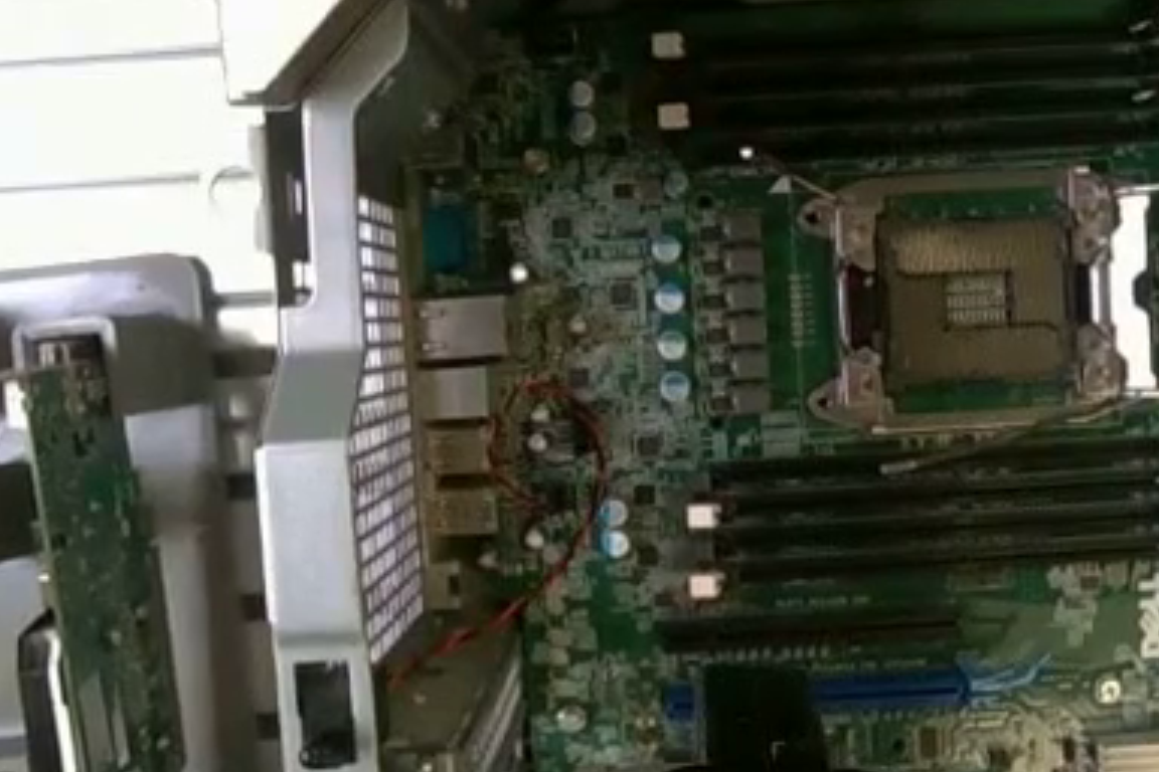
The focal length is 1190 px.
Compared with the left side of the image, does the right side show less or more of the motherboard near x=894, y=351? more
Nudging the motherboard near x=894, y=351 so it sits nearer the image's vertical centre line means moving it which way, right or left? left
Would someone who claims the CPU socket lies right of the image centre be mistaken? no
